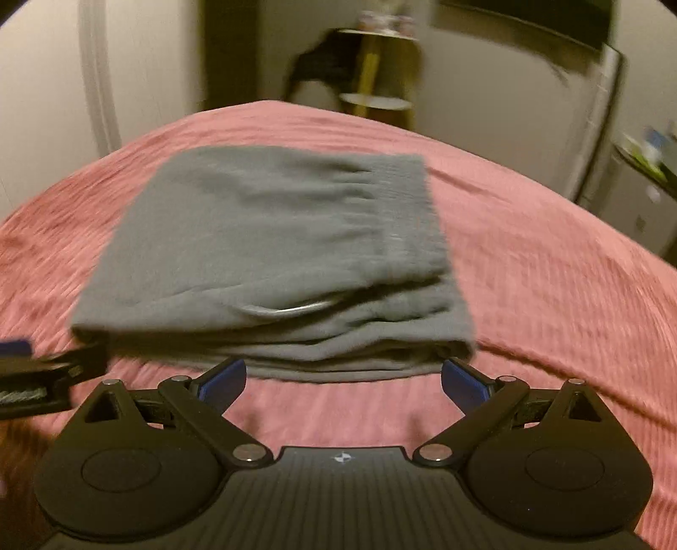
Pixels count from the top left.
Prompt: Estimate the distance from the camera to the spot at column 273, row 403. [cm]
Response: 20.0

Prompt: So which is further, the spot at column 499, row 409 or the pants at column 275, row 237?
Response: pants at column 275, row 237

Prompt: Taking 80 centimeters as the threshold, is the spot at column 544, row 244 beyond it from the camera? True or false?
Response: false

